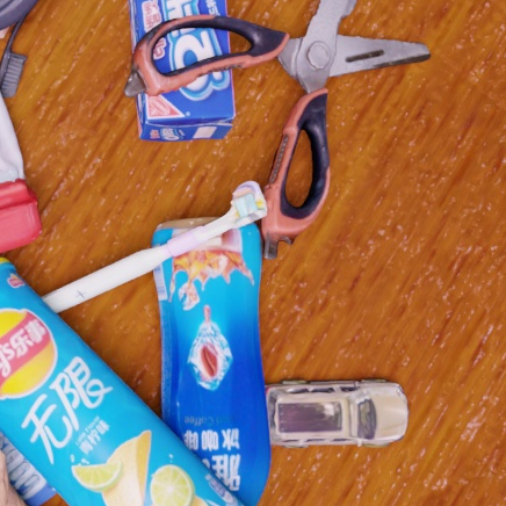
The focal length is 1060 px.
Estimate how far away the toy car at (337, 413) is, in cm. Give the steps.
Edges: (267, 413), (408, 413)
Physical span ~ 8.5 cm
Span in pixels = 408 - 267 = 141 px
Depth = focal length * physical span / span in pixels = 1060 * 8.5 / 141 = 63.9 cm
